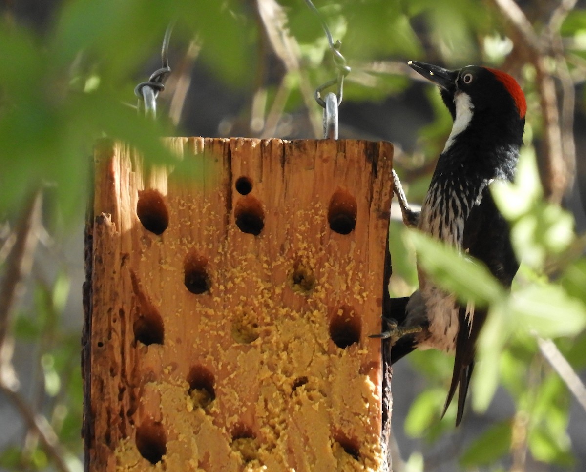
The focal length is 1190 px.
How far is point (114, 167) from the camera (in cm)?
48.3
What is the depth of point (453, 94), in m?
0.66
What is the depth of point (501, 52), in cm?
71.2
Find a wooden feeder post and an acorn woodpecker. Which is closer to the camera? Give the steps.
Wooden feeder post: pixel (238, 308), depth ≈ 49.0 cm
Acorn woodpecker: pixel (461, 213), depth ≈ 60.9 cm
Depths: 49.0 < 60.9
Closer: wooden feeder post
